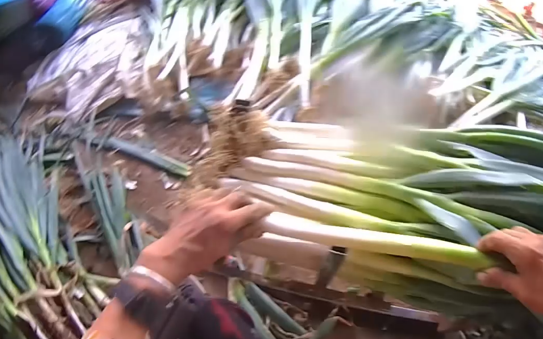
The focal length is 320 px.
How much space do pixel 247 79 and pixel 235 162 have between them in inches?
21.34

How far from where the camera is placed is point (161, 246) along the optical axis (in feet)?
1.057

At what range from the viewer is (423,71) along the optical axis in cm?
104.1

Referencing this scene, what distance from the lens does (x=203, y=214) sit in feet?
1.147

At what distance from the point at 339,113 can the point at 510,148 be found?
2.033ft

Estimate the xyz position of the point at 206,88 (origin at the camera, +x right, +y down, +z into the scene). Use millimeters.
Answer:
(-241, -294, 1119)

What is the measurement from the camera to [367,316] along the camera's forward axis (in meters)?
0.719

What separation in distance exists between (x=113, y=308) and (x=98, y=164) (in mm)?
819

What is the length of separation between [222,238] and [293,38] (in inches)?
38.99

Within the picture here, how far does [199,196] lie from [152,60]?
1.002m

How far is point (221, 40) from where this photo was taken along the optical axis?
1177mm

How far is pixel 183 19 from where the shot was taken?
1.287 m

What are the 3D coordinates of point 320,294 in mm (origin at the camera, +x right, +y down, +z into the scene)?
(94, 250, 600)

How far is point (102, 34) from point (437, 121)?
5.279ft

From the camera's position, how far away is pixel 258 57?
1.118m

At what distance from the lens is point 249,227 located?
14.67 inches

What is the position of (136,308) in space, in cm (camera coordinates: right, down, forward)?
(-14.0, 13.0, 27.6)

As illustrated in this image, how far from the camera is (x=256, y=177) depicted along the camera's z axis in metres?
0.582
